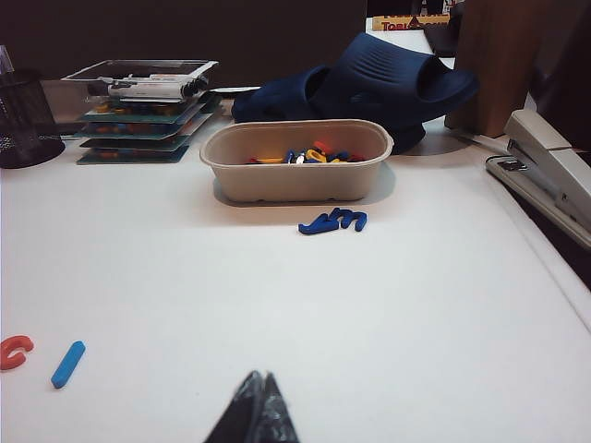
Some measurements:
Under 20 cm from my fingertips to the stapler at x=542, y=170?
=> No.
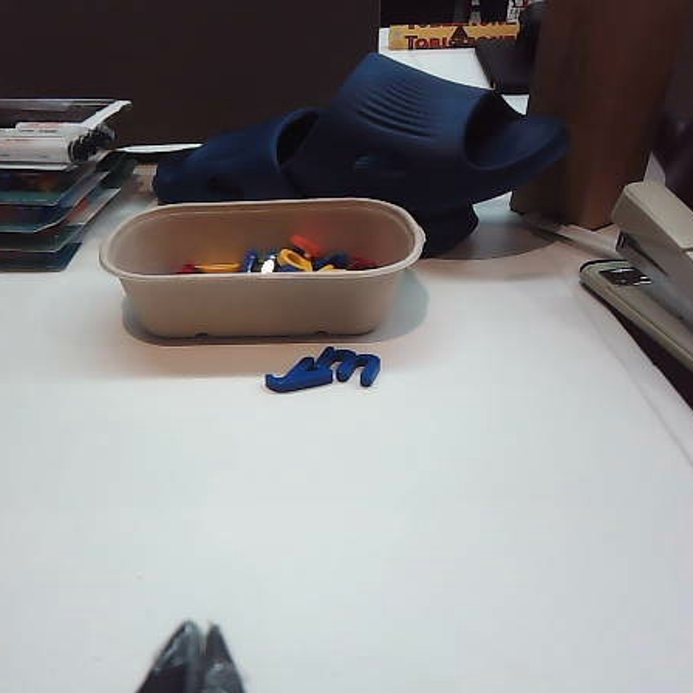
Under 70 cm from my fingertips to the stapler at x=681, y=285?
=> Yes.
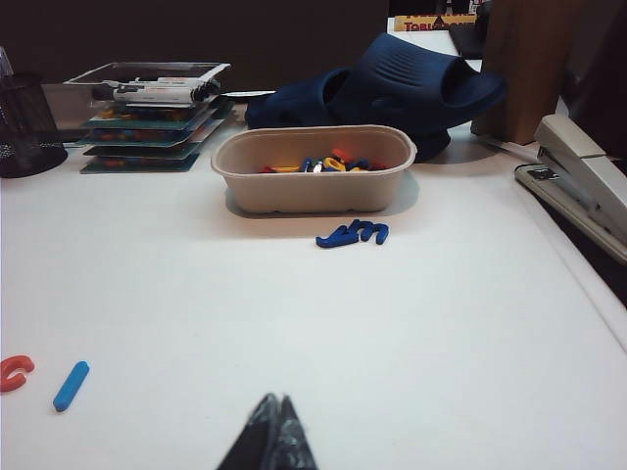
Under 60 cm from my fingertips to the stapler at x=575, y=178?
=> Yes.
